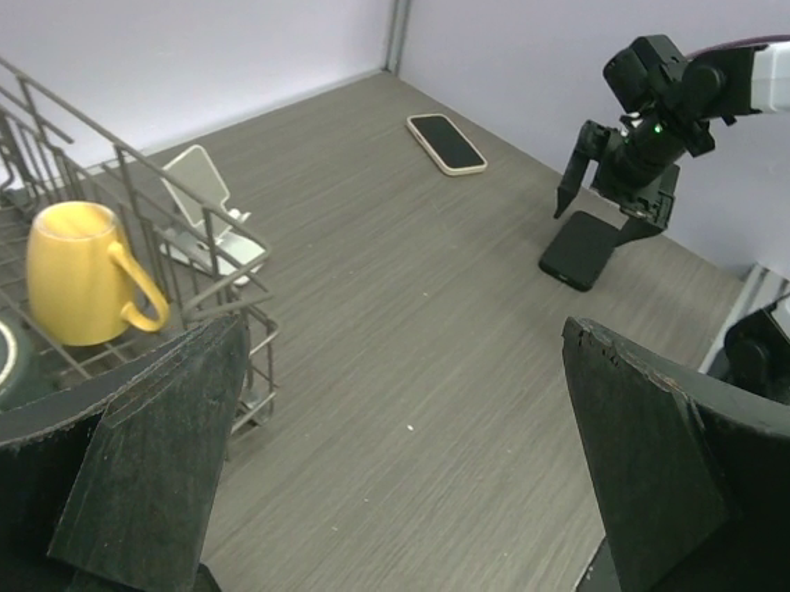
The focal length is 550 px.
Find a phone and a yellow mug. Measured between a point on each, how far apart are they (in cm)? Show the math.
Phone: at (453, 153), depth ≈ 84.6 cm
Yellow mug: at (83, 273), depth ≈ 42.2 cm
Difference across the image ≈ 36.2 cm
Depth difference = 84.6 - 42.2 = 42.4 cm
Total distance = √(difference across the image² + depth difference²) = √(36.2² + 42.4²) = 55.8 cm
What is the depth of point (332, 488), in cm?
46.2
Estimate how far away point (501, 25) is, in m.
0.876
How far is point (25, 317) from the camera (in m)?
0.435
